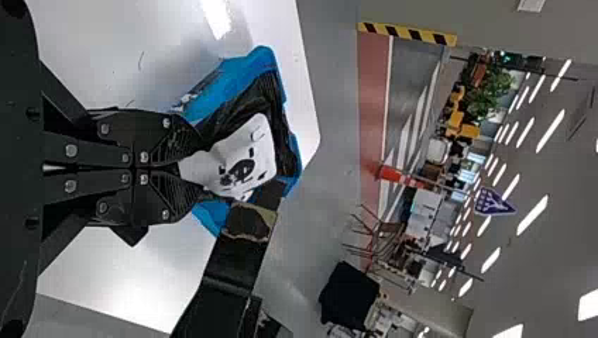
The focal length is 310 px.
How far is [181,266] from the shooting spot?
1.814 feet

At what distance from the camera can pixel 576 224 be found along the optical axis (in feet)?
12.830

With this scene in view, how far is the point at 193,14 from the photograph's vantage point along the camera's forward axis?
40.6 centimetres

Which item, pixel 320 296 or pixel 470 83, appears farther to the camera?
pixel 470 83

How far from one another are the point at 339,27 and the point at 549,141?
5789mm

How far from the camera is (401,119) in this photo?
16.892ft

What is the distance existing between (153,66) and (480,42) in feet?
7.928

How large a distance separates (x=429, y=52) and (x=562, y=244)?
11.377ft

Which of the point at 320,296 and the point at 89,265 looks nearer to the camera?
the point at 89,265

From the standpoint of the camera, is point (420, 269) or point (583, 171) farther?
point (420, 269)

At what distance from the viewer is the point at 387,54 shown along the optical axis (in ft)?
11.390

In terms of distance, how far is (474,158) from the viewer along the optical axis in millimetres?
9156

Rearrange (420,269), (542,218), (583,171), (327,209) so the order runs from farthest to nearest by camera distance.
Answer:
(420,269) → (542,218) → (583,171) → (327,209)

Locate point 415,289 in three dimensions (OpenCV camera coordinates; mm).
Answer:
(2707, 2847, 7085)

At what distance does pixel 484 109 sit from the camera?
28.837 ft

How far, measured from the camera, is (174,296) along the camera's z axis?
56.3 cm

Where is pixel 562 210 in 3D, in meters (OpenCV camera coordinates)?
(3.820, 0.623, 4.394)

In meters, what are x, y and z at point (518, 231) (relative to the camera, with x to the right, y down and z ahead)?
(4.092, 1.197, 5.650)

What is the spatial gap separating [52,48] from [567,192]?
5875 mm

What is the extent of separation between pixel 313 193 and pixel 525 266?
13.416ft

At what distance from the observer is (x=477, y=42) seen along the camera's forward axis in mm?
2152

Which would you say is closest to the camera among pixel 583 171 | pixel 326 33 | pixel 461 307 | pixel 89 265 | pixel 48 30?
pixel 48 30

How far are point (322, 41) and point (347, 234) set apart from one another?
3336 mm
